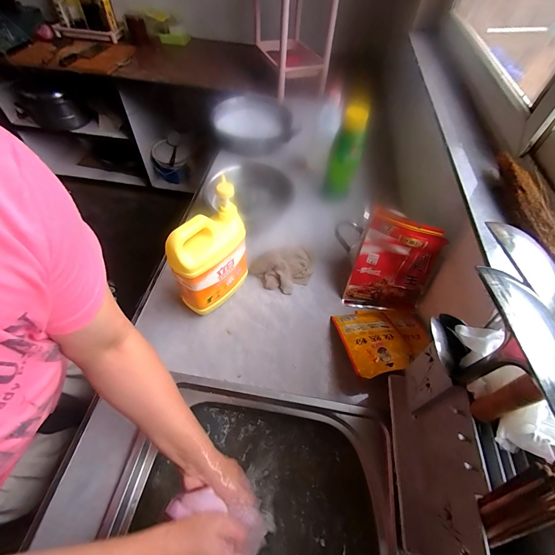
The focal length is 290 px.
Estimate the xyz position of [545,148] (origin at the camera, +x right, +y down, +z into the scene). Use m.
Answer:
(0.464, -0.224, 0.499)

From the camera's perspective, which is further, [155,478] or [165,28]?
[165,28]

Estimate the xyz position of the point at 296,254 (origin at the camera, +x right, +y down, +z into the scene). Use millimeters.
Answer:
(46, -54, 685)

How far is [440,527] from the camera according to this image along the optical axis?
328mm

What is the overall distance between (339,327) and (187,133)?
1.79 metres

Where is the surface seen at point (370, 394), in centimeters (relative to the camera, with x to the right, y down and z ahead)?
(17.3, 21.7, 53.5)

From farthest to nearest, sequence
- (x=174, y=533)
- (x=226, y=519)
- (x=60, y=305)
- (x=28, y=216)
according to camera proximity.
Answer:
(x=226, y=519)
(x=174, y=533)
(x=60, y=305)
(x=28, y=216)

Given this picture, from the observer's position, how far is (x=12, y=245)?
0.19 meters

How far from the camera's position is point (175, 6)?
155.2 cm

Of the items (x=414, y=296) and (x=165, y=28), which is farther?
(x=165, y=28)

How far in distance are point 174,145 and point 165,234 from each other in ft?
1.95

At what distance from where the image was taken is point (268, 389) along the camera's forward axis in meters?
0.53

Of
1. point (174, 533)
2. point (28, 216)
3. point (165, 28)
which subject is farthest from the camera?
point (165, 28)

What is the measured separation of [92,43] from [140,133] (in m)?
0.53

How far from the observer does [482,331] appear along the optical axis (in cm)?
30.6

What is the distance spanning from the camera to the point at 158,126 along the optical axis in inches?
75.55

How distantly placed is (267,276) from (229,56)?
1612mm

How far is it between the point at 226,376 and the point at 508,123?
2.544ft

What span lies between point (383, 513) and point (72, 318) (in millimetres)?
513

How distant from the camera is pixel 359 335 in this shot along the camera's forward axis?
56.0 cm

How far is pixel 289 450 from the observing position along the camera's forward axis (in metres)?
0.53

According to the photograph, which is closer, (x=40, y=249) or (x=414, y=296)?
(x=40, y=249)

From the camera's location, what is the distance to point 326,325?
0.62 metres
